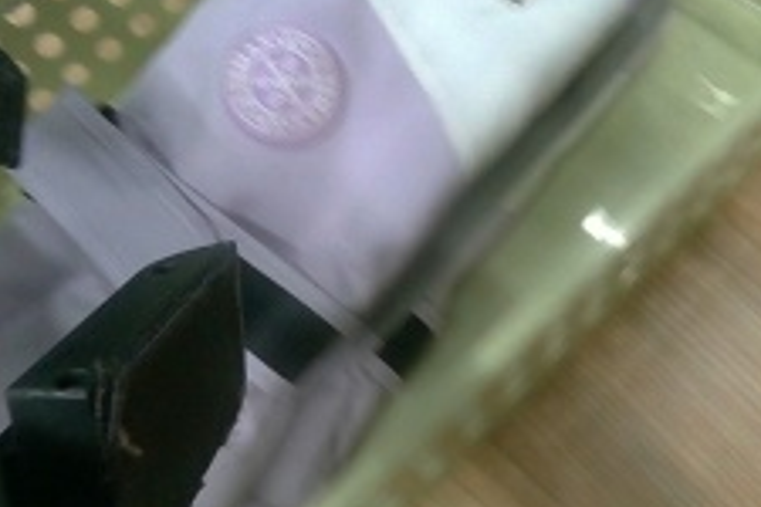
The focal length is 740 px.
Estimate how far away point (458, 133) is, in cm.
17.8
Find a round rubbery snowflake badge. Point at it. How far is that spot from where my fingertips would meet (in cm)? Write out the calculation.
Where the fingertips would meet: pixel (500, 299), depth ≈ 11.2 cm
Round rubbery snowflake badge: pixel (285, 76), depth ≈ 18.2 cm
Forward = object depth − fingertip depth = 18.2 − 11.2 = 7.0 cm
Right of the fingertips ≈ -4.7 cm
Down from the fingertips ≈ -5.1 cm
Distance = √(forward² + right² + down²) = √(7.0² + (-4.7)² + (-5.1)²) = 9.9 cm
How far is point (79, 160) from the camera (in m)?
0.179
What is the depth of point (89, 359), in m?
0.068
